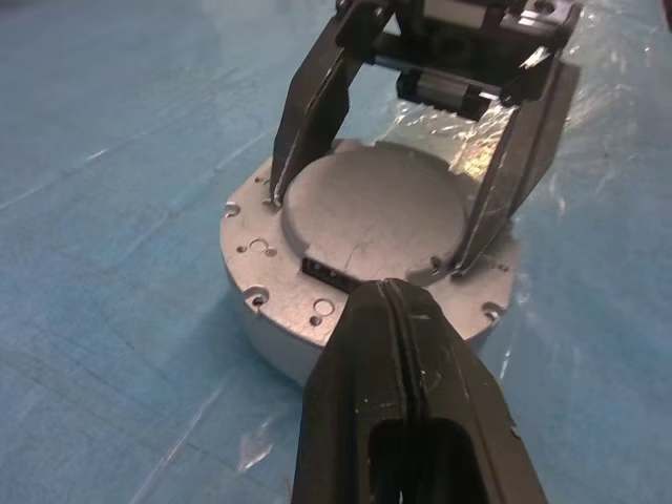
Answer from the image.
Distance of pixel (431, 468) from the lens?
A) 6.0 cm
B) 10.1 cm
A) 6.0 cm
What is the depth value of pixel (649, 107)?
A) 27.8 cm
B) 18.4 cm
A) 27.8 cm
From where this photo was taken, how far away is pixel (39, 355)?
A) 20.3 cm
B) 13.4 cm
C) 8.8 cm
B) 13.4 cm
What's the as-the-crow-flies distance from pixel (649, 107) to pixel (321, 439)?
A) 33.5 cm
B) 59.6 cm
A) 33.5 cm
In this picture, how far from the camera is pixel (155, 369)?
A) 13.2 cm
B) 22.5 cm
A) 13.2 cm
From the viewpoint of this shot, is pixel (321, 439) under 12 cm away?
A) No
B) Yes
B) Yes
